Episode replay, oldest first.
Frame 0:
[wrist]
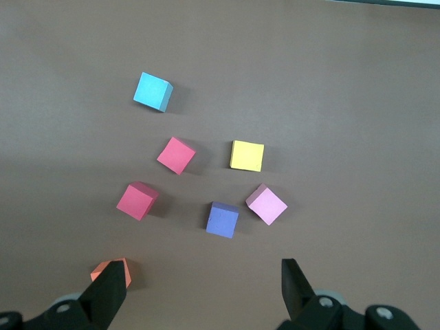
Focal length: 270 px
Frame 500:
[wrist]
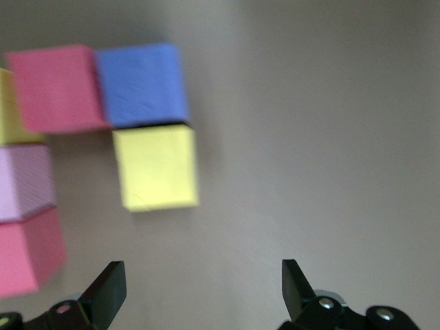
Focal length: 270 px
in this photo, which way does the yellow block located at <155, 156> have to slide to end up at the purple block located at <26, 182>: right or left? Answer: left
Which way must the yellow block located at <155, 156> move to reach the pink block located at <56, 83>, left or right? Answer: left
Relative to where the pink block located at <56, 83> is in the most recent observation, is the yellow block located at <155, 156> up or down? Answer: down
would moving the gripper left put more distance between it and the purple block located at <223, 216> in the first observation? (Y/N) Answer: Y
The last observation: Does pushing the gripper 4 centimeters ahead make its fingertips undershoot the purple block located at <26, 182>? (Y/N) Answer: Y
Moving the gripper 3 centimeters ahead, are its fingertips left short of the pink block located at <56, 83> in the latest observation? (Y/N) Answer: Y
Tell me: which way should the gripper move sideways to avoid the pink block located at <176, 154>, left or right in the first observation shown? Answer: right
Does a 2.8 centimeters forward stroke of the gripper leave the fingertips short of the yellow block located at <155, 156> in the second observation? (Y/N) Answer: Y
